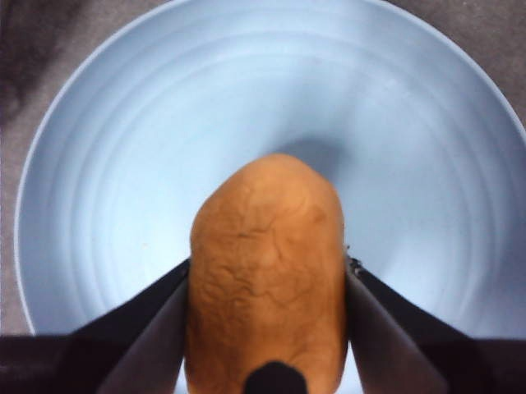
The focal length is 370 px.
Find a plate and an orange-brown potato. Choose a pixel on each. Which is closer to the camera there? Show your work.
Plate: at (203, 88), depth: about 15.3 cm
Orange-brown potato: at (267, 277), depth: about 9.1 cm
Compare the depths: 9.1 < 15.3
Answer: orange-brown potato
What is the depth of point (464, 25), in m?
0.15
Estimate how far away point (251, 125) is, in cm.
15.6
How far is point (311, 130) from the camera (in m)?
0.15
